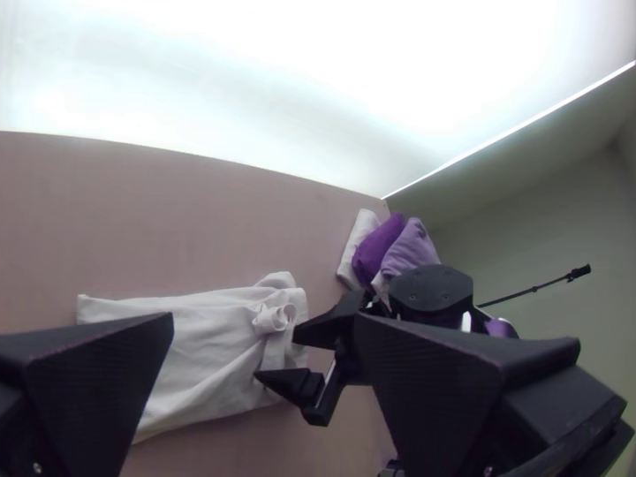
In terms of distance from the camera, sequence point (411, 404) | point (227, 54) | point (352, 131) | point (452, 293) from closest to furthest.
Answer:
1. point (411, 404)
2. point (452, 293)
3. point (227, 54)
4. point (352, 131)

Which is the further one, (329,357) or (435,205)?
(435,205)

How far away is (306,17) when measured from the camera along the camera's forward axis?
1.295 ft

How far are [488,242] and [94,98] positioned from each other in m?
2.030

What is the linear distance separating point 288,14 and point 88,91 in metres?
0.351

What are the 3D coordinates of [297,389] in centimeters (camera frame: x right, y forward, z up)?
(-1.5, 26.1, -14.1)

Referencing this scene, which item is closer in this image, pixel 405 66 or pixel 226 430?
pixel 226 430

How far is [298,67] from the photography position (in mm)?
497

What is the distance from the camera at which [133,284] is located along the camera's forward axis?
1.017 feet

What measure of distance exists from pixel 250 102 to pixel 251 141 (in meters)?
0.126

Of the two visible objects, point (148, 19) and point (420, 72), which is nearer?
point (148, 19)

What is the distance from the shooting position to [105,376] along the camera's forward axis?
0.178 feet

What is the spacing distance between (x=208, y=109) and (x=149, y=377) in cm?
55.2

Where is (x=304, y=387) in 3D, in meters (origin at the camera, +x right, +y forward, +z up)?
(-0.008, 0.261, -0.139)

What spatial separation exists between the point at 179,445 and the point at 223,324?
0.547ft

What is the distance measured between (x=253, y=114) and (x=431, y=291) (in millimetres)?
507

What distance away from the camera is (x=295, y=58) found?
1.558 ft

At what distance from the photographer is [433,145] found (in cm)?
91.1

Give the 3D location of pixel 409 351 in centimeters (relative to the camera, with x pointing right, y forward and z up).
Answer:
(2.6, 7.7, -3.0)

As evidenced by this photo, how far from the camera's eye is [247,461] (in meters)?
0.328

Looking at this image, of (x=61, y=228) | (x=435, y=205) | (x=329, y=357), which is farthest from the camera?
(x=435, y=205)

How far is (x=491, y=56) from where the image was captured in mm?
540

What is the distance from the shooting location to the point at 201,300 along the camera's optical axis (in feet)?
1.142
